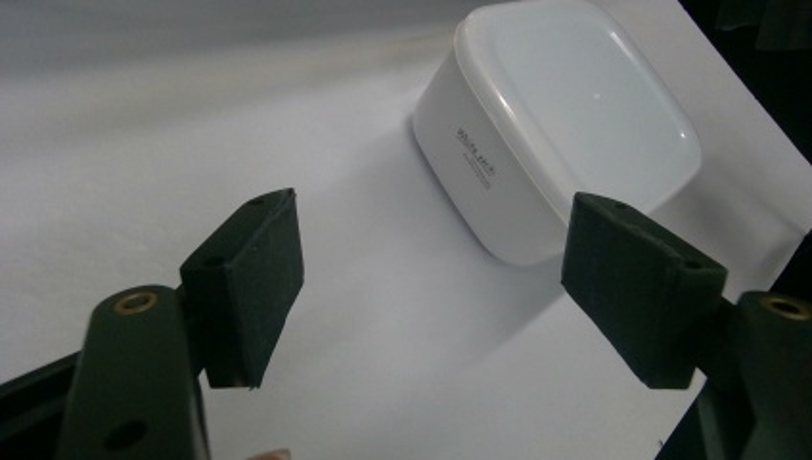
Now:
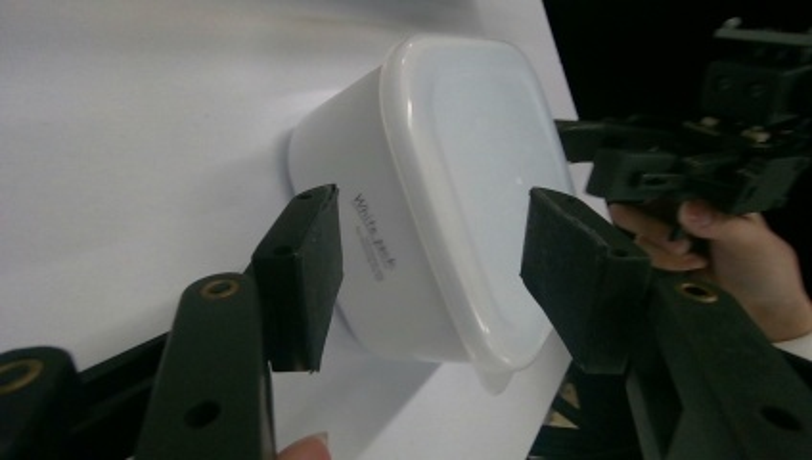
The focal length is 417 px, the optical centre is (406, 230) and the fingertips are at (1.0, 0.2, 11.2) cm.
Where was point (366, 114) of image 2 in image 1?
[454, 76]
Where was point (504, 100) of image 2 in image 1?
[573, 43]
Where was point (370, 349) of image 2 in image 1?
[502, 258]
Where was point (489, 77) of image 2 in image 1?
[553, 29]
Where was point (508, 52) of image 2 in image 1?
[572, 2]
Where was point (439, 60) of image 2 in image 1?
[500, 22]
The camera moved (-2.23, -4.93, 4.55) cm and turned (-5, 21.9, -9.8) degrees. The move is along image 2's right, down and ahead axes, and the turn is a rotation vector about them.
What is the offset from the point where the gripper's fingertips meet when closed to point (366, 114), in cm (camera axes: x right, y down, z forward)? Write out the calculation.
Match in image 1: (454, 76)
Lens distortion: small
Without the rotation = (454, 76) rotated by (5, -21.9, 9.8) degrees = (322, 27)
Shift in y = 27 - 114 = -87 px
Pixels from centre = 27 - 230 = -203 px
Depth = (focal length · move down - pixels from centre · move ahead) / shift = (417 · (-4.93) - (-203) · 4.55) / (-87) = (-2055.81 - (-923.65)) / (-87) = -1132.16 / (-87) = 13.0 cm
Right of the camera = (x - centre x) · depth / focal length = (366 - 406) · 13.0 / 417 = -1.2 cm
Down from the camera = (y - centre y) · depth / focal length = (114 - 230) · 13.0 / 417 = -3.6 cm
From the fingertips = (right, down, depth) - fingertips = (-1.2, -3.6, 13.0) - (1.0, 0.2, 11.2) = (-2.2, -3.8, 1.8) cm
Would the fingertips close on that exact spot? no
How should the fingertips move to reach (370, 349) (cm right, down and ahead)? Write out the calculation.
Match in image 1: (502, 258)
Lens distortion: small
Without the rotation = (502, 258) rotated by (5, -21.9, 9.8) degrees = (338, 223)
Shift in y = 223 - 349 = -126 px
Pixels from centre = 223 - 230 = -7 px
Depth = (focal length · move down - pixels from centre · move ahead) / shift = (417 · (-4.93) - (-7) · 4.55) / (-126) = (-2055.81 - (-31.85)) / (-126) = -2023.96 / (-126) = 16.1 cm
Right of the camera = (x - centre x) · depth / focal length = (370 - 406) · 16.1 / 417 = -1.4 cm
Down from the camera = (y - centre y) · depth / focal length = (349 - 230) · 16.1 / 417 = 4.6 cm
From the fingertips = (right, down, depth) - fingertips = (-1.4, 4.6, 16.1) - (1.0, 0.2, 11.2) = (-2.4, 4.4, 4.9) cm
Would the fingertips close on that exact spot? no
